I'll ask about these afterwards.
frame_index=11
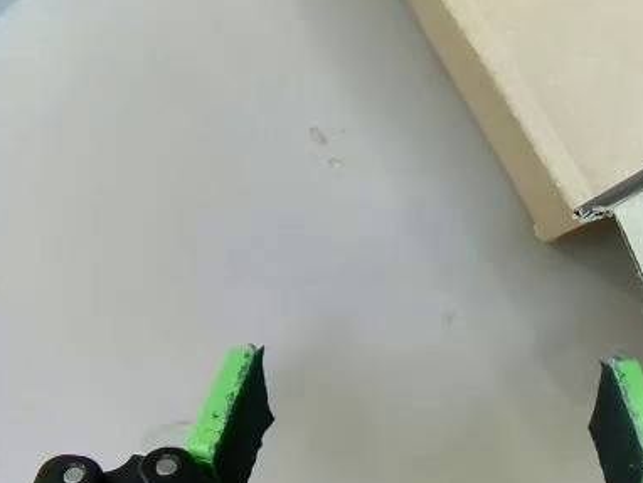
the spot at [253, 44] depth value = 0.262 meters
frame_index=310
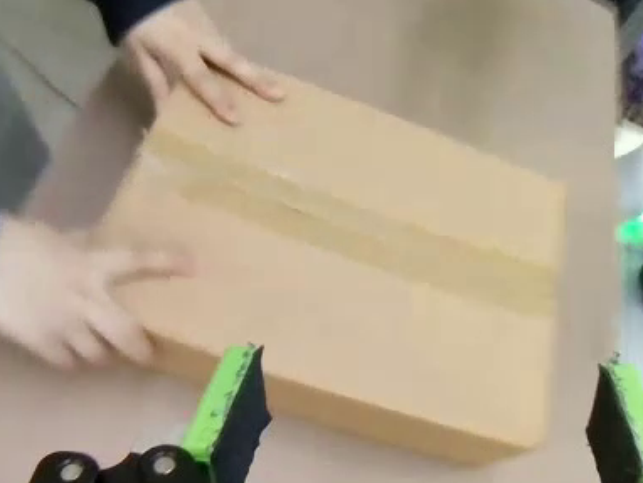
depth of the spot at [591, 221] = 0.648 meters
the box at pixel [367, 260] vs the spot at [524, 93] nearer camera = The box at pixel [367, 260]
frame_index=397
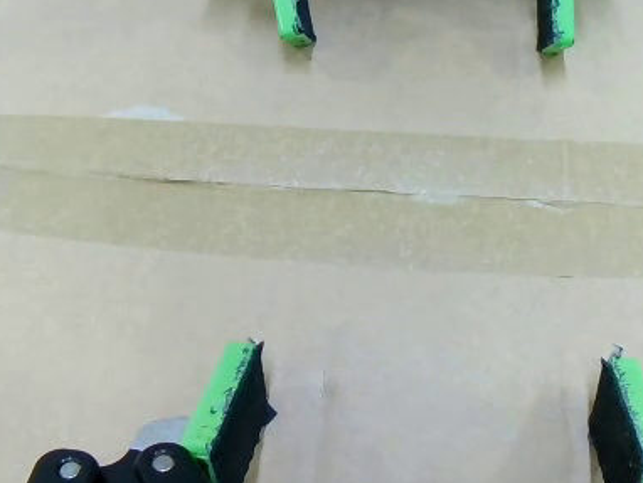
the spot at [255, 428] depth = 0.139 meters
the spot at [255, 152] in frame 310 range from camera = 0.480 meters
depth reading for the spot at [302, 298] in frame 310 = 0.433 meters
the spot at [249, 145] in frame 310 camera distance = 0.482 meters
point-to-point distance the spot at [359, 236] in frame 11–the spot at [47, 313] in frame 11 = 0.163 meters
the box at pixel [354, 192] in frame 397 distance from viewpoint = 0.182 meters
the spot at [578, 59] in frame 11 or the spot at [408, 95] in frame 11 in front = The spot at [578, 59] in frame 11
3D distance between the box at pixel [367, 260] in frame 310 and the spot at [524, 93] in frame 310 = 0.393 meters
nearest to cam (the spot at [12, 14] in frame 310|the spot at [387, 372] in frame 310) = The spot at [387, 372] in frame 310
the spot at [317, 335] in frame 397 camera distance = 0.163 meters
